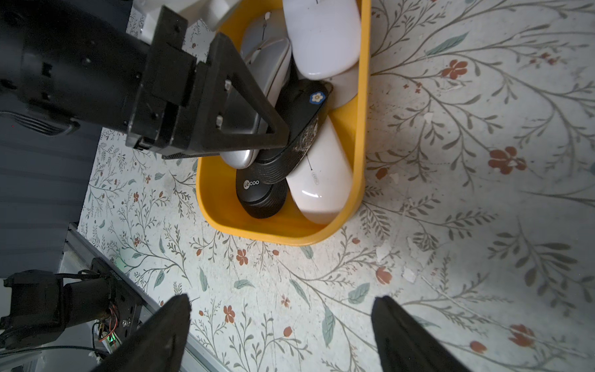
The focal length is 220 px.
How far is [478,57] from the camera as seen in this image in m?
0.183

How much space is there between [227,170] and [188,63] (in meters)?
0.137

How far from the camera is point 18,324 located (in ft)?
0.885

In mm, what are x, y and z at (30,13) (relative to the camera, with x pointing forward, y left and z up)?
(88, 118, 71)

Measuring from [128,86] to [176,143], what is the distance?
1.55 inches

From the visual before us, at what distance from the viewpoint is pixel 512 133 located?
0.168 meters

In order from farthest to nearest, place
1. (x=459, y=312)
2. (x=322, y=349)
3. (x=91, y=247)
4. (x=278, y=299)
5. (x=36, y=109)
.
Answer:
(x=91, y=247), (x=278, y=299), (x=322, y=349), (x=459, y=312), (x=36, y=109)

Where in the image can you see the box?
(267,230)

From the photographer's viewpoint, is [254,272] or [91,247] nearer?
[254,272]

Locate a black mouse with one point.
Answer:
[260,188]

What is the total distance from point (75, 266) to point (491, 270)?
75.0cm

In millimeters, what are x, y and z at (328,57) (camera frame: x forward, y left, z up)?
(170, -23, 92)

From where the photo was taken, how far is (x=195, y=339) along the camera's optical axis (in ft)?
0.932

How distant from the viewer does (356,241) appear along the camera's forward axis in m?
0.207

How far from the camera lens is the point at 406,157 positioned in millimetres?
197

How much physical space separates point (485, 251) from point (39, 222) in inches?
32.00

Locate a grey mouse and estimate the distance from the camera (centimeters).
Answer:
(278, 67), 18.0 centimeters

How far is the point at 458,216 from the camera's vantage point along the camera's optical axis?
0.175 metres

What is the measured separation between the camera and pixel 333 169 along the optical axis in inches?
7.30

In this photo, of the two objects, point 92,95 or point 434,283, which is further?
point 434,283
